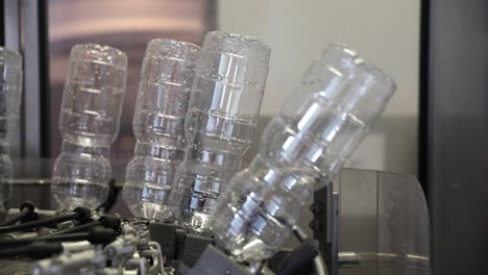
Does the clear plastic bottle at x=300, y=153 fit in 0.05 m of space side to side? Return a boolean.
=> False
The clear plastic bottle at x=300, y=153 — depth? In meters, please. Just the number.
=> 0.950
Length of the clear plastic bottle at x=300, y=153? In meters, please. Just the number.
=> 0.260
